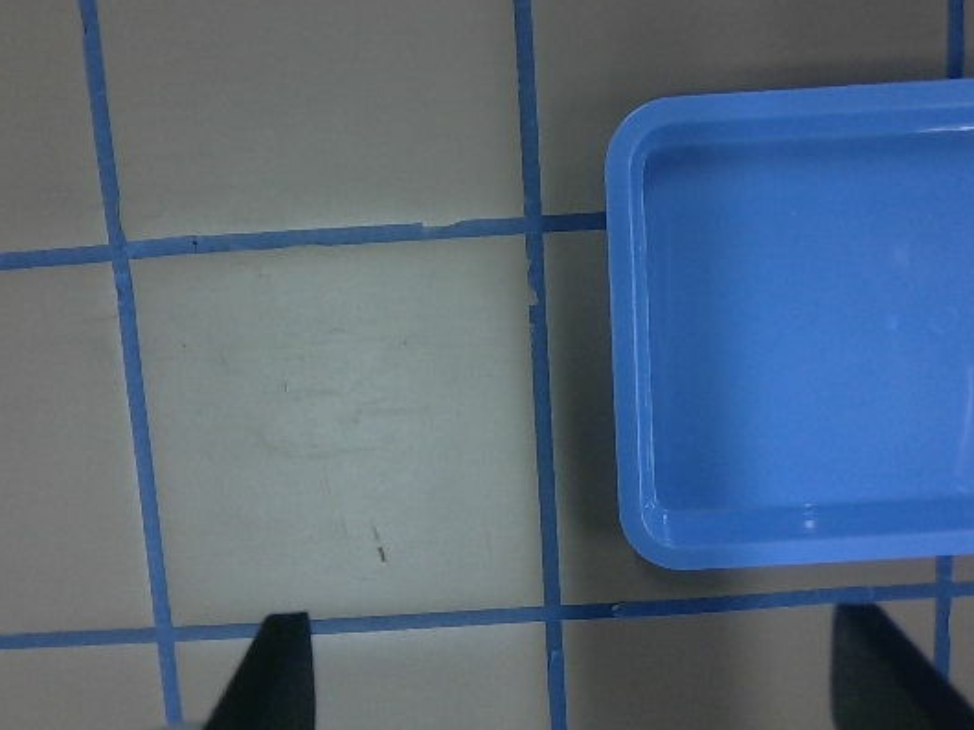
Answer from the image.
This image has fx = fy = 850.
The approach-axis offset between the TCP and the tray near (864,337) is 0.340m.
For the arm to point straight at the tray, its up/down shift in the gripper's own frame is 0.012m up.
The lateral offset of the tray from the gripper fingertips is 0.201m to the right.
